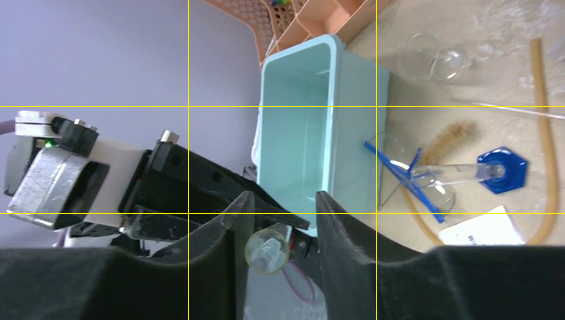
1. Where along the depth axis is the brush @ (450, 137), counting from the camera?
about 395 mm
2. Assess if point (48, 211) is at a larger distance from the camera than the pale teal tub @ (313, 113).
no
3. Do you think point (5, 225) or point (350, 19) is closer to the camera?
point (350, 19)
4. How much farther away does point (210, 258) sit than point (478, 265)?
about 34 mm
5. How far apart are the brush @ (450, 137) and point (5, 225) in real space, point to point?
about 874 mm
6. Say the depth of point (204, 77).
about 790 mm
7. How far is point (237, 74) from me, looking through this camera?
about 831 mm
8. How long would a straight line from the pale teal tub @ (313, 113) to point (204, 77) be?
about 360 mm
